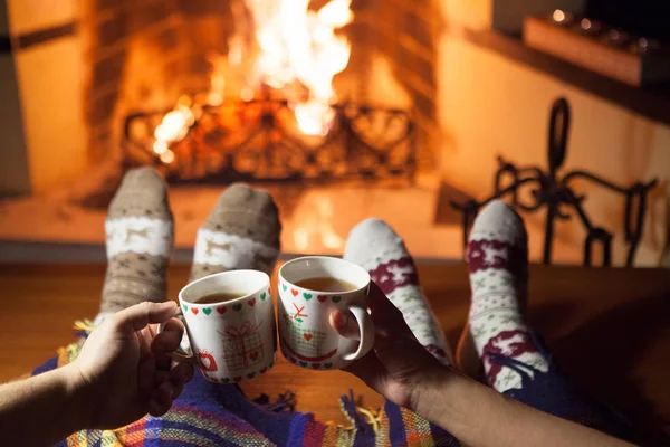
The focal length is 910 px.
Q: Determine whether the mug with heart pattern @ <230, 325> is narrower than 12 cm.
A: Yes.
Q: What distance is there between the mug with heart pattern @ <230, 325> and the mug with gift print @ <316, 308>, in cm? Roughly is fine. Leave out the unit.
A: 8
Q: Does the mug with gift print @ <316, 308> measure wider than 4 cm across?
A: Yes.
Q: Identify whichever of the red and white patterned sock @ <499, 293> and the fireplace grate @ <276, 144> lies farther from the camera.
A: fireplace grate
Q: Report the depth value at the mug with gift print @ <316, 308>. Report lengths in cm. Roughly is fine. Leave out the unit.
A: 82
